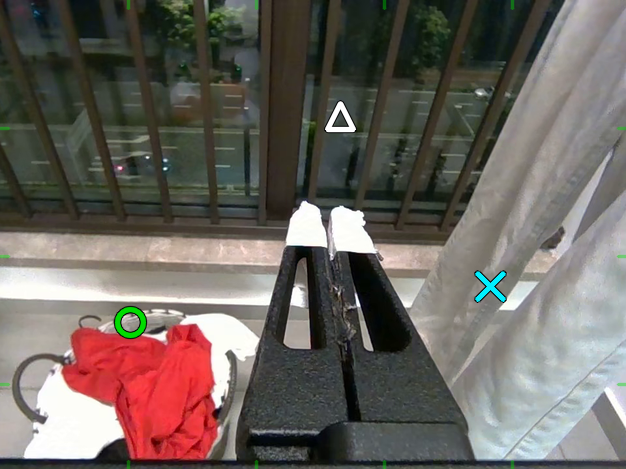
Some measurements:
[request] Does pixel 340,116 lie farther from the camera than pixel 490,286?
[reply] yes
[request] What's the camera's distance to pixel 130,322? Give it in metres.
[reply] 0.904 meters
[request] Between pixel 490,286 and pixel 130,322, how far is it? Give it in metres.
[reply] 0.722 meters
